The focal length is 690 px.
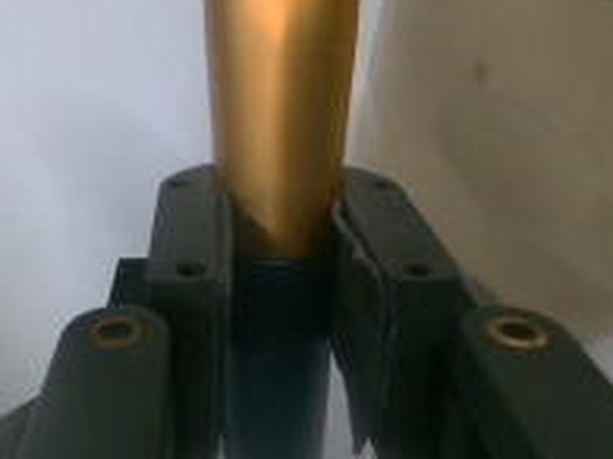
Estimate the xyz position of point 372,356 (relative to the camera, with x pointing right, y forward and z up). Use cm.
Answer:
(0.7, 8.0, -1.4)

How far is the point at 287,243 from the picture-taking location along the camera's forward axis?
0.089 meters

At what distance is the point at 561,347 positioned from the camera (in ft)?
0.233

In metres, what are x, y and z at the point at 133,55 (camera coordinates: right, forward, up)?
(-0.056, 0.212, 0.056)

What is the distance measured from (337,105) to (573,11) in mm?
40

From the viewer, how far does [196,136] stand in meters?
0.202

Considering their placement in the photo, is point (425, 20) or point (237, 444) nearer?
point (237, 444)

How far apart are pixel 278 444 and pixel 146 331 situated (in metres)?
0.035

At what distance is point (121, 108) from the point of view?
0.204 meters

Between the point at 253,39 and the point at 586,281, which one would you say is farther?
the point at 586,281

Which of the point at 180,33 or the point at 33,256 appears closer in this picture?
the point at 33,256

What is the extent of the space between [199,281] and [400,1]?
0.259 ft

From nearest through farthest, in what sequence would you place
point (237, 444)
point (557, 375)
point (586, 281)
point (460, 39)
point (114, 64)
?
point (557, 375) < point (237, 444) < point (460, 39) < point (586, 281) < point (114, 64)

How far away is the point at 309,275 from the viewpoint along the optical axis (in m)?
0.090

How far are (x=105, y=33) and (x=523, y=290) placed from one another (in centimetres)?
14.8

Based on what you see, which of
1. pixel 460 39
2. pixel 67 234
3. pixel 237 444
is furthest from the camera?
pixel 67 234

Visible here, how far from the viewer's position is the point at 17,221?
0.187 meters

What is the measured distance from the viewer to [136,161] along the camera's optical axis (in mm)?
197

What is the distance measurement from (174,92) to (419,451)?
0.153 meters

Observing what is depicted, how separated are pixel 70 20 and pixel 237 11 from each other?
162 mm

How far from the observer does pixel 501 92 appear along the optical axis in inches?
4.73

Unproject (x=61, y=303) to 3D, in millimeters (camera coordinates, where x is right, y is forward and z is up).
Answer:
(-66, 179, -20)

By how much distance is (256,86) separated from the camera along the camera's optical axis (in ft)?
0.264
